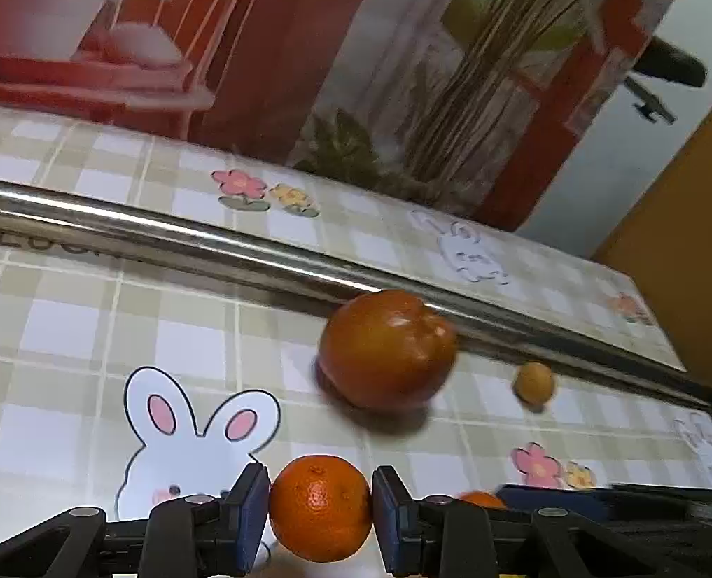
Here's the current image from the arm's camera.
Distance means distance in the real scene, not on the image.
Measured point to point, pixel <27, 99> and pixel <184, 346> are 16.4 inches apart.
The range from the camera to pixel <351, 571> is 7.8 inches.
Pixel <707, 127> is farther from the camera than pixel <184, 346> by 10.9 inches.
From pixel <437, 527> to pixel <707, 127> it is 25.4 inches.
